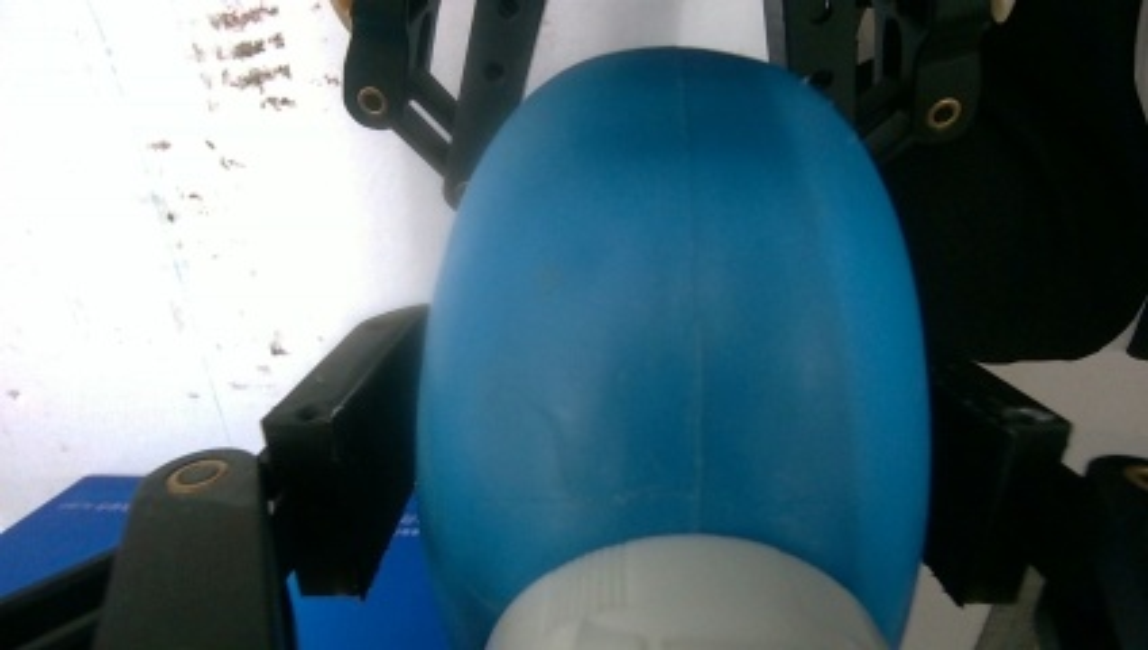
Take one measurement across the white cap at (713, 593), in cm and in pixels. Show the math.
True size ≈ 3.2 cm
Edge pixels: (523, 593), (846, 593)
Size in pixels = 846 - 523 = 323 px
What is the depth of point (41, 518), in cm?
29.1
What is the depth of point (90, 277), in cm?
28.0
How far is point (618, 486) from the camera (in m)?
0.061
